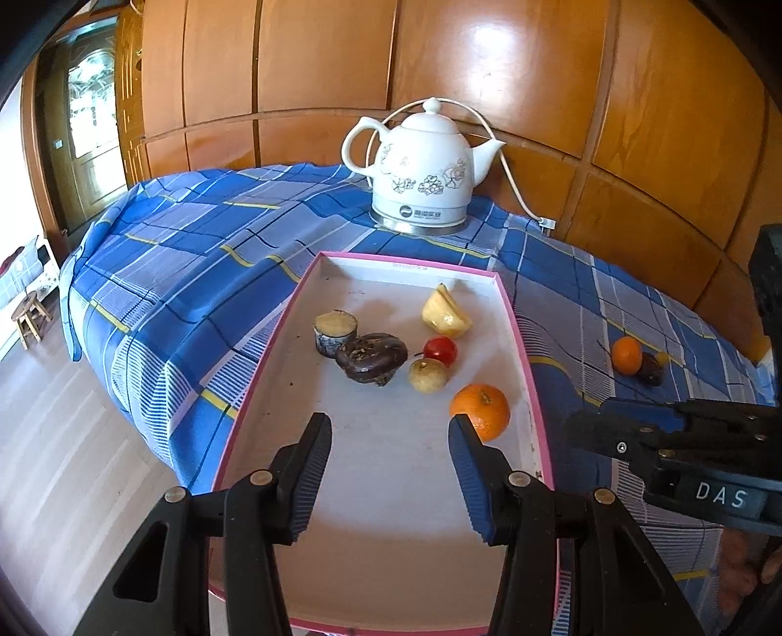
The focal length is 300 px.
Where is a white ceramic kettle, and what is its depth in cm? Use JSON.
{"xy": [421, 171], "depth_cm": 34.5}
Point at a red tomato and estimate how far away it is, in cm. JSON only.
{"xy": [440, 349], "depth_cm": 22.4}
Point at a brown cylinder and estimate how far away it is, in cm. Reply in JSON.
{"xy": [335, 333], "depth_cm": 22.1}
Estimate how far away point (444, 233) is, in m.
0.413
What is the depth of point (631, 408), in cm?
13.2
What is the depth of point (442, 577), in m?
0.129
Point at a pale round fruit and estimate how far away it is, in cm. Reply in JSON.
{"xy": [428, 375], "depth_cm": 20.3}
